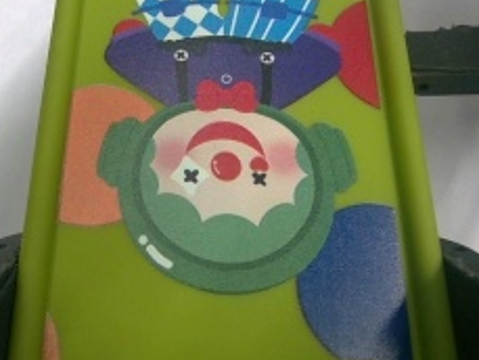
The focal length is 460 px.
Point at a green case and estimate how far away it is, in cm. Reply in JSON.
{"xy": [233, 342], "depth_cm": 7.2}
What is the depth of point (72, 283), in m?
0.075
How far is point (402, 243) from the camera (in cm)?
7.6
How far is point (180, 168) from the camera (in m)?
0.079
